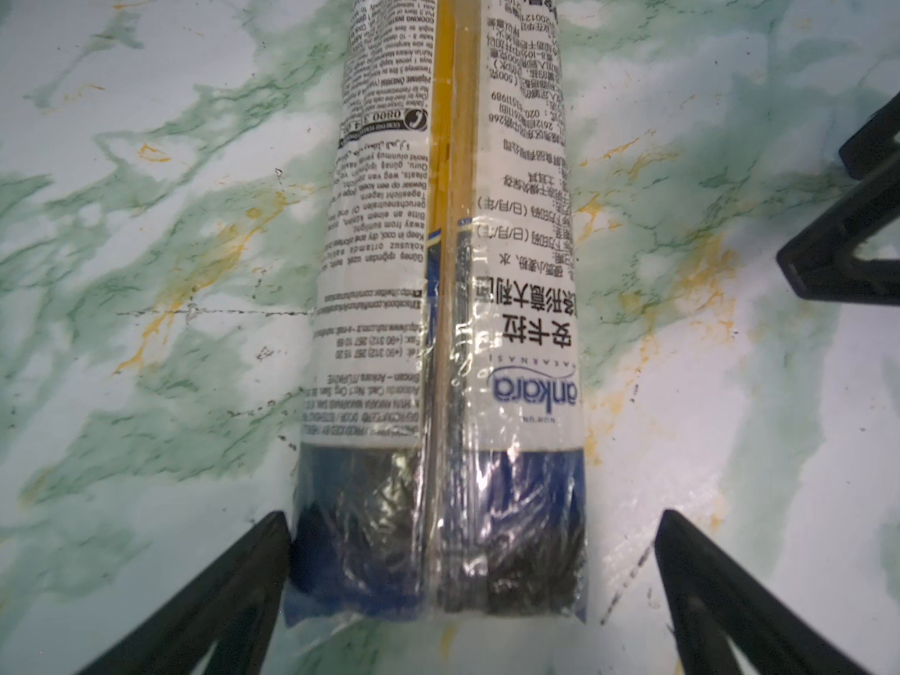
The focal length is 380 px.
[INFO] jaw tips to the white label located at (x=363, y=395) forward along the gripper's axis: 0.6 inches.
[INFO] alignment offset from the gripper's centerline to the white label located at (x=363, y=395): 1.0 inches left and 1.1 inches up.
